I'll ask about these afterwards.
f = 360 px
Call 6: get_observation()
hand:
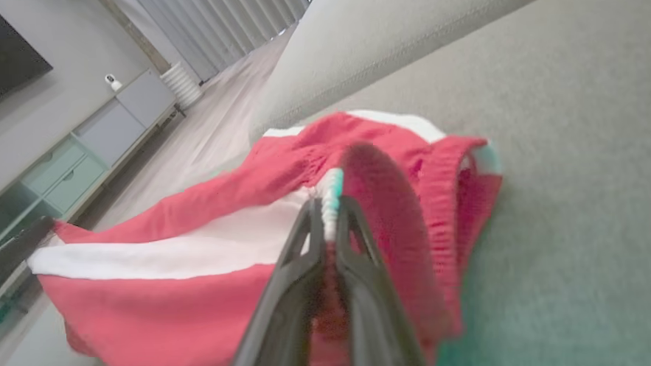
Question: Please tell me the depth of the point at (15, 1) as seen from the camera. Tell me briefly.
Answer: Maybe 2.53 m.

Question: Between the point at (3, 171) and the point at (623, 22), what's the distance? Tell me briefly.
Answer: About 2.85 m, straight-line.

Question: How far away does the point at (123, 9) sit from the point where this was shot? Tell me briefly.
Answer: Estimated at 3.43 m.

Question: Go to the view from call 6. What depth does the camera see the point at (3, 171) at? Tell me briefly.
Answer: Depth: 2.13 m.

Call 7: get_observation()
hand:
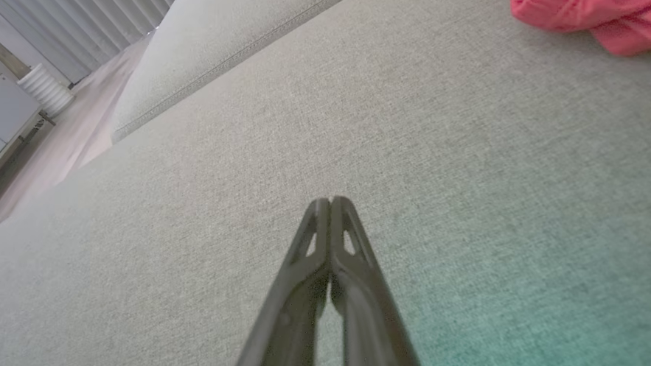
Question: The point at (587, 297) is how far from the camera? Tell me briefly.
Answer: I'd say 0.11 m.

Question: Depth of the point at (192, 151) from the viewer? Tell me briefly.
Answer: The camera is 0.27 m from the point at (192, 151).

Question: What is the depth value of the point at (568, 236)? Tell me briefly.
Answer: Depth: 0.12 m.

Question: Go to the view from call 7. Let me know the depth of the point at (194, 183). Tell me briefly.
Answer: 0.24 m or so.

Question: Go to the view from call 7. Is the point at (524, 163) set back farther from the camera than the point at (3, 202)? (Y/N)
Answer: N

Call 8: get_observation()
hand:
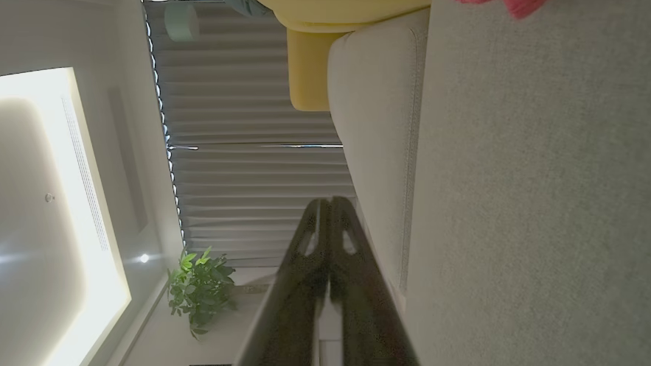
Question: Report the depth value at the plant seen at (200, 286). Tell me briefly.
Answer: About 3.51 m from the camera.

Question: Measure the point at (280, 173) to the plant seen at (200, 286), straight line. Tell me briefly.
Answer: Roughly 1.41 m.

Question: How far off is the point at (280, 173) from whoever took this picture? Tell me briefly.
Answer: Around 4.03 m.

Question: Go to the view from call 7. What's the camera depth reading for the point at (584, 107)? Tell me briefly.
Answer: Roughly 0.14 m from the viewpoint.

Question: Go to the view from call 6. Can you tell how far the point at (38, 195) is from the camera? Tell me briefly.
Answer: 1.96 m from the camera.

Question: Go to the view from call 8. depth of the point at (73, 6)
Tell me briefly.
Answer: It's 2.81 m away.

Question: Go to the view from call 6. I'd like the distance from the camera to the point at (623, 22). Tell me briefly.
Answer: About 0.21 m.

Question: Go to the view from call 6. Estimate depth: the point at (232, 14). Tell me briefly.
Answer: Looks like 3.63 m.

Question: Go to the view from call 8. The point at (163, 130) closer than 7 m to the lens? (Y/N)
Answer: Y

